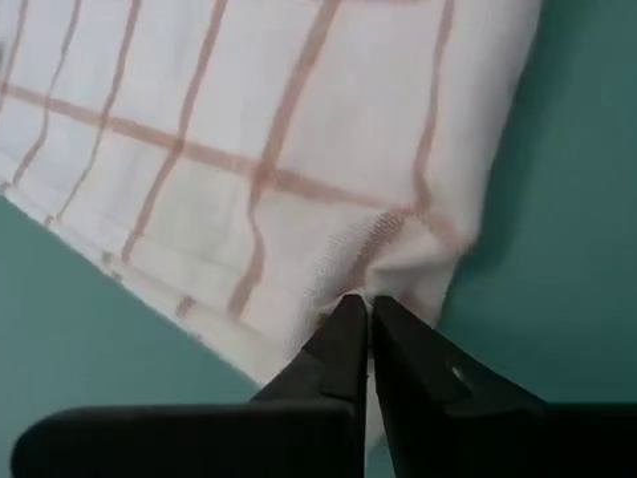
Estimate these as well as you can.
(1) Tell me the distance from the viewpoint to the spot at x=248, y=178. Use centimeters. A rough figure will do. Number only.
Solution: 14
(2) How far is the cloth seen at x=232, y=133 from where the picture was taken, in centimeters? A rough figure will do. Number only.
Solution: 15
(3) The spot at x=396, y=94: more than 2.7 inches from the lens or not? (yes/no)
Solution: Yes.
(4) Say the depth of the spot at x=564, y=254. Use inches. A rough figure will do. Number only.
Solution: 4
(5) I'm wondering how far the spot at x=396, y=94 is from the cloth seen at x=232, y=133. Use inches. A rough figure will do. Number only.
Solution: 2
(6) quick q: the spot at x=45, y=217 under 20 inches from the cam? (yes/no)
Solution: Yes.
